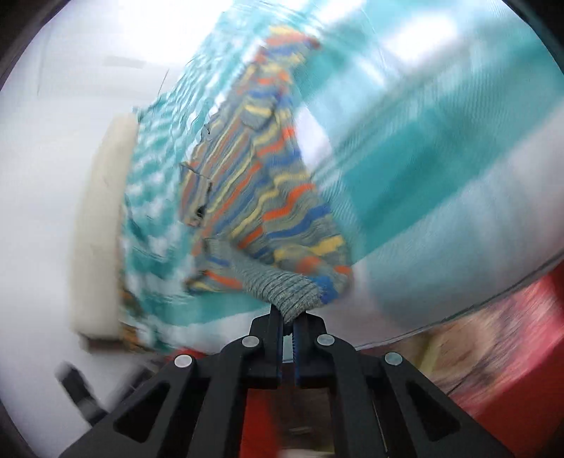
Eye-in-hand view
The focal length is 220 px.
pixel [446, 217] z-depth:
4.1 inches
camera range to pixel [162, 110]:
42.0 inches
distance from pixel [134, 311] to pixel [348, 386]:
36.1 inches
